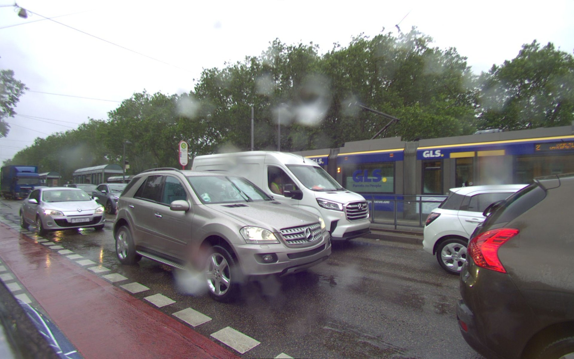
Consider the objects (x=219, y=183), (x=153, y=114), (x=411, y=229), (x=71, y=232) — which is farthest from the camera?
(x=153, y=114)

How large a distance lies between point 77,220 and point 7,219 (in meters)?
8.41

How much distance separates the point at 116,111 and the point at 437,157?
264 feet

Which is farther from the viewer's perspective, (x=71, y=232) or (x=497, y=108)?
(x=497, y=108)

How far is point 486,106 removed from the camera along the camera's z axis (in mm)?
42940

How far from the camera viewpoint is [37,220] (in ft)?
29.9

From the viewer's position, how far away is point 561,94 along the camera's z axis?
36719mm

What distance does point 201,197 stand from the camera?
4.34 meters

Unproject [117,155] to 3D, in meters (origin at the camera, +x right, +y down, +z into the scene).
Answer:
(-38.15, -5.18, 68.98)

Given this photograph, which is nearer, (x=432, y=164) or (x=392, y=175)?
(x=432, y=164)

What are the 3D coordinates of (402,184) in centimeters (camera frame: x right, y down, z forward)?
(461, 21, 1146)

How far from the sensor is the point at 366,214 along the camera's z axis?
22.9 feet

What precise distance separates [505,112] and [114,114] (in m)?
77.3

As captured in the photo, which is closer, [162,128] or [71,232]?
[71,232]

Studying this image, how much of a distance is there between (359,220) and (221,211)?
387 centimetres

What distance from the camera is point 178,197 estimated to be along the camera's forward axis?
4.56m

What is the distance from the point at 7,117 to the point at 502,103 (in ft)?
205

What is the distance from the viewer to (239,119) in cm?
4143

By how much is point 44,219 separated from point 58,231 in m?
0.51

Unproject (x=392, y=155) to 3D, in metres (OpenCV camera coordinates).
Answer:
(4.31, -0.88, 11.70)

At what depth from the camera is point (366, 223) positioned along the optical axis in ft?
22.9

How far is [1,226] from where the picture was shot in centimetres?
1156

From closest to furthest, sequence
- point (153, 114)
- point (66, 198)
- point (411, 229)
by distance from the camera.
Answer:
point (411, 229) → point (66, 198) → point (153, 114)
